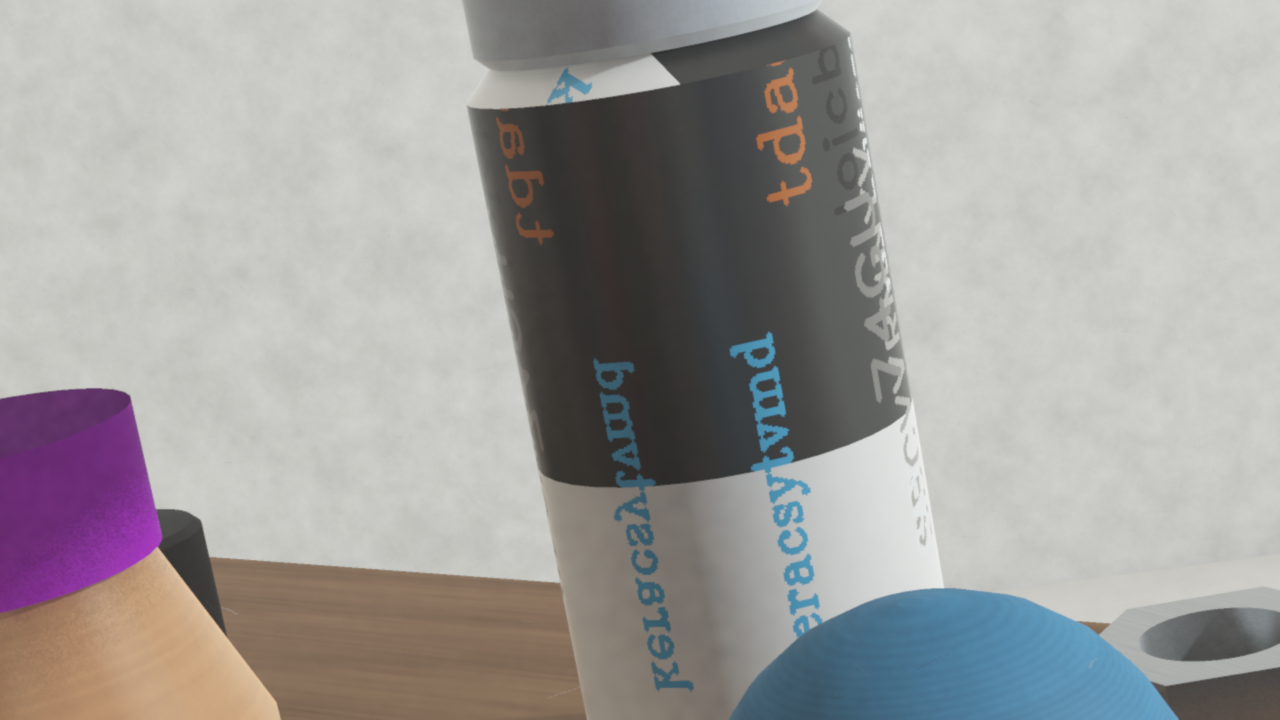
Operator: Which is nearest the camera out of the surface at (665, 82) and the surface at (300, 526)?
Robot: The surface at (665, 82).
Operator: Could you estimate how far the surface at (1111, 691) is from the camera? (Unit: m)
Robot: Roughly 0.291 metres.
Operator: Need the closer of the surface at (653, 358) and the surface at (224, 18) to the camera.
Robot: The surface at (653, 358).
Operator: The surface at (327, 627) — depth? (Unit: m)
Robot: Roughly 0.597 metres.
